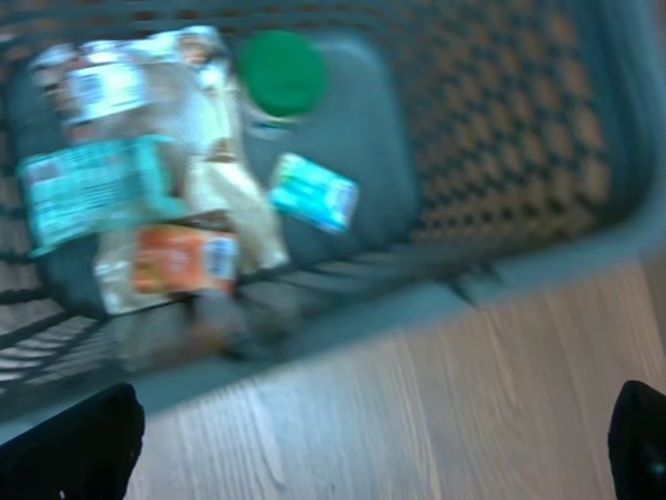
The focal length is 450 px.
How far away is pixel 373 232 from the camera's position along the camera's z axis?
0.462 m

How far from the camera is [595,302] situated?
57.9cm

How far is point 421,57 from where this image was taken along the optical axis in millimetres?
414

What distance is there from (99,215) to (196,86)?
14.2cm

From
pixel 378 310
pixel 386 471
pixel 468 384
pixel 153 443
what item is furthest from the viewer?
pixel 468 384

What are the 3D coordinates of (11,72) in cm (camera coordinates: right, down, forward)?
(-24.5, -13.5, 34.8)

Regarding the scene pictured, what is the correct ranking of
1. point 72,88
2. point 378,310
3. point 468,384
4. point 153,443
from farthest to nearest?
1. point 468,384
2. point 153,443
3. point 72,88
4. point 378,310

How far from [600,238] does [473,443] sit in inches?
13.93

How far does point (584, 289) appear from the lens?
576 millimetres

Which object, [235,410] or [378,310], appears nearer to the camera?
[378,310]

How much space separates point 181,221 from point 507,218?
265mm

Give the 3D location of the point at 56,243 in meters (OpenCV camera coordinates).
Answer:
(-0.219, -0.005, 0.362)

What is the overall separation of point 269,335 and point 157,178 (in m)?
0.225

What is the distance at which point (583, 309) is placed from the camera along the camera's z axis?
0.571 meters

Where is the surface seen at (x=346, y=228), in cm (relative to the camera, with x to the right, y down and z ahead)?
(1.4, -2.2, 45.5)

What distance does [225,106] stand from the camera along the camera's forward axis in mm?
418

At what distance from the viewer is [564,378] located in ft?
1.802

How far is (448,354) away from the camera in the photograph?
0.506m

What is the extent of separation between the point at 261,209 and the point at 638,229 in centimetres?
29.4

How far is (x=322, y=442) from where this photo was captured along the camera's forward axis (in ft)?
1.489

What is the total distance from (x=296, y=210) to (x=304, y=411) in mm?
201

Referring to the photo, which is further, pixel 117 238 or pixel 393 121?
pixel 393 121

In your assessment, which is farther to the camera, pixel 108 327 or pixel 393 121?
pixel 393 121
